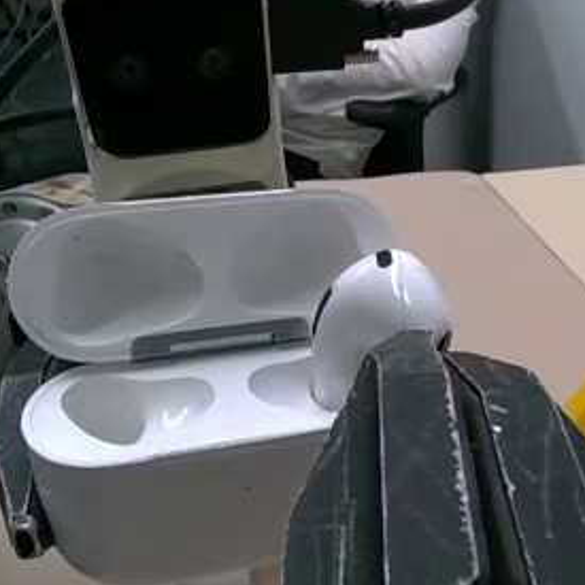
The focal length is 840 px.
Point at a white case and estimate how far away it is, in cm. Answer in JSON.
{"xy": [171, 449], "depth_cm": 10.5}
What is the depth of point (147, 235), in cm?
12.1
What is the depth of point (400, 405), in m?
0.074
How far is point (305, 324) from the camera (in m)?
0.130
